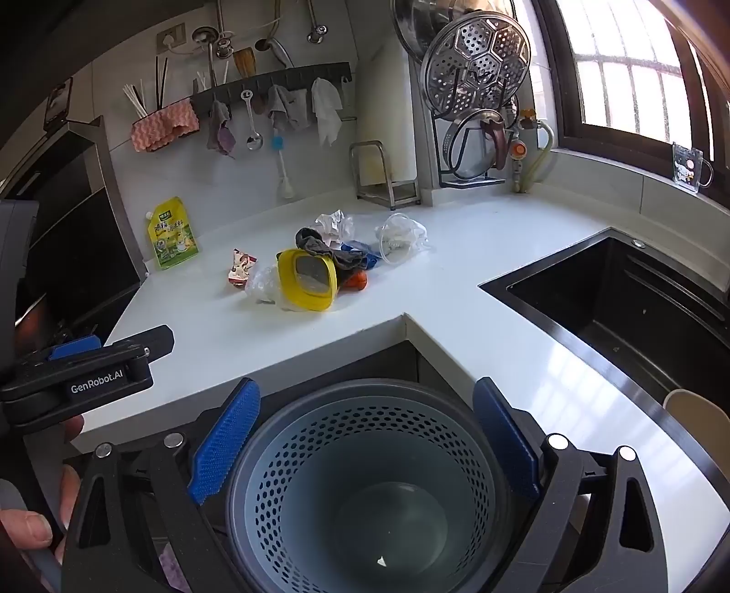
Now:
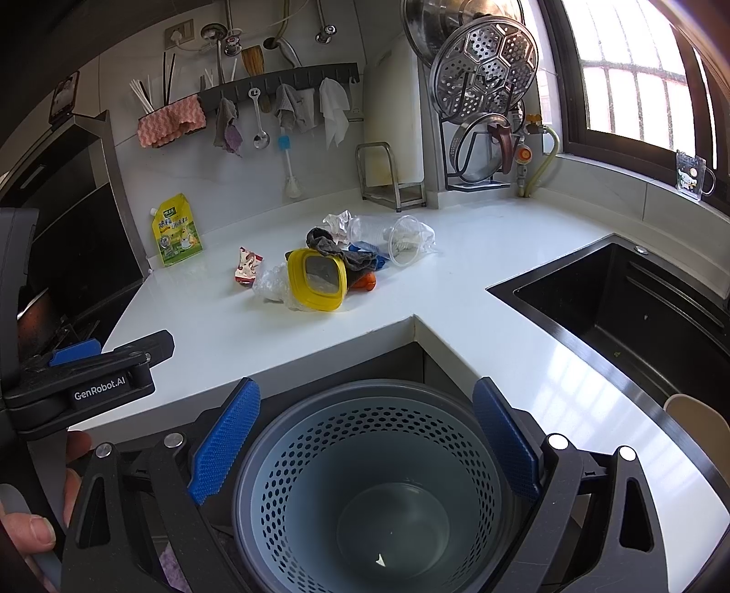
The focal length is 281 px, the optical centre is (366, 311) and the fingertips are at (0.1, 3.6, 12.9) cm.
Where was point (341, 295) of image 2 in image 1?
[332, 295]
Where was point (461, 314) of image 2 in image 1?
[452, 312]
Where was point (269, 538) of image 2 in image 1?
[263, 539]
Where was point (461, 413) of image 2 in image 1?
[455, 413]
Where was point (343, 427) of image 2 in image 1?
[337, 426]
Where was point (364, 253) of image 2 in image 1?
[355, 252]
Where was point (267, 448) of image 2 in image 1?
[261, 448]
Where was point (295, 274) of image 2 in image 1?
[286, 274]
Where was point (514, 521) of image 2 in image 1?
[508, 521]
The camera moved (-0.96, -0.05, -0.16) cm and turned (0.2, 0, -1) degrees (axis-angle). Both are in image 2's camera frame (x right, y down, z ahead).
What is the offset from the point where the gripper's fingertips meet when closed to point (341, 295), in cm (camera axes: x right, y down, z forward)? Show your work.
In image 1: (332, 295)
Lens distortion: small
Corrected for the turn = (332, 295) rotated by (-0.2, 0, 1) degrees = (332, 295)
Disparity in x = 332 - 341 = -9 px, too small to triangulate
Estimated depth: about 30.2 cm
Right of the camera = (x - centre x) * depth / focal length = (341 - 366) * 30.2 / 281 = -2.7 cm
Down from the camera = (y - centre y) * depth / focal length = (295 - 311) * 30.2 / 281 = -1.7 cm
From the fingertips = (right, down, depth) - fingertips = (-2.7, -1.7, 30.2) - (0.1, 3.6, 12.9) = (-2.8, -5.3, 17.3) cm
Between the fingers? no
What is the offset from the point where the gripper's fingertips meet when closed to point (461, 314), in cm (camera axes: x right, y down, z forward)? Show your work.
In image 1: (452, 312)
Lens distortion: small
Corrected for the turn = (452, 312) rotated by (-0.2, 0, 1) degrees = (452, 314)
Disparity in x = 452 - 461 = -9 px, too small to triangulate
Estimated depth: about 27.9 cm
Right of the camera: about 9.7 cm
Down from the camera: about 0.3 cm
From the fingertips = (right, down, depth) - fingertips = (9.7, 0.3, 27.9) - (0.1, 3.6, 12.9) = (9.6, -3.3, 15.0) cm
Between the fingers? no
